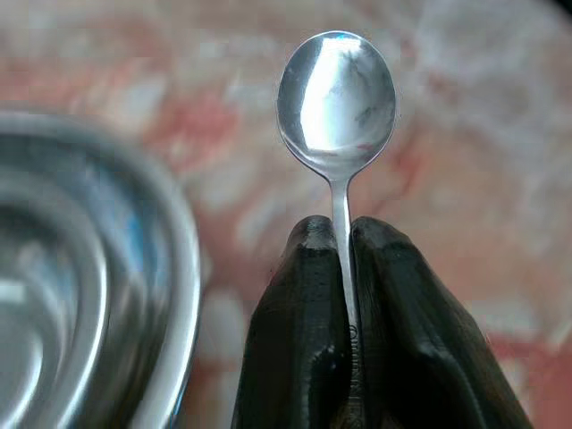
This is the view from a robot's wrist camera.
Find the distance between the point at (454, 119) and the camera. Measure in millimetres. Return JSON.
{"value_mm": 233}
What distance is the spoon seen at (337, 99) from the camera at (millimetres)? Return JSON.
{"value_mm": 123}
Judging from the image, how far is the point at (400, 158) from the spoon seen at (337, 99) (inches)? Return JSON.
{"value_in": 3.5}
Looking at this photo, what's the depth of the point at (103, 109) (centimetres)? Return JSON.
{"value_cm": 20.0}
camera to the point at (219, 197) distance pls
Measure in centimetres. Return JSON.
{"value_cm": 17.0}
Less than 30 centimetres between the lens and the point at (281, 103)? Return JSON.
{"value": true}
